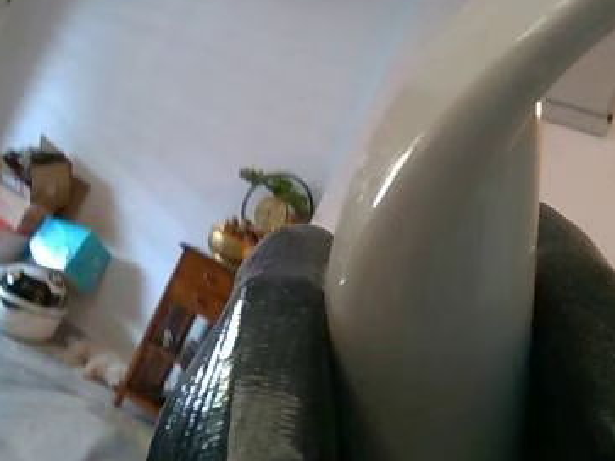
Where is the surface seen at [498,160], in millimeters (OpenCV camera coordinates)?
(17, -6, 60)

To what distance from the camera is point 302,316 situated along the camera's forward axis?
6.6 centimetres

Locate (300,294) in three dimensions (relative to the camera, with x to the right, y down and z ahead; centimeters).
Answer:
(-0.1, 0.6, 6.9)

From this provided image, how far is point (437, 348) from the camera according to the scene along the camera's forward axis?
63 millimetres

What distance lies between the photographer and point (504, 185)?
0.198 ft

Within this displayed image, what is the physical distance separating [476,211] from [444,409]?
1.9 cm

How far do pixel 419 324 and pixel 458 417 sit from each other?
0.035ft

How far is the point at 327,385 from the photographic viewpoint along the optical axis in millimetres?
63

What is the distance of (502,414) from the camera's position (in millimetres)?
66

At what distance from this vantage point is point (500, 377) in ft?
0.21

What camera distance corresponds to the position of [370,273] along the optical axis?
0.205 feet

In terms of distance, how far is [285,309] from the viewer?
0.07 meters

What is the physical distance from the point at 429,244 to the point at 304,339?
15 millimetres

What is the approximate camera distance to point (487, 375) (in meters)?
0.07

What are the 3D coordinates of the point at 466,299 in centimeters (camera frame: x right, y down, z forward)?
(1.4, 0.6, 6.2)
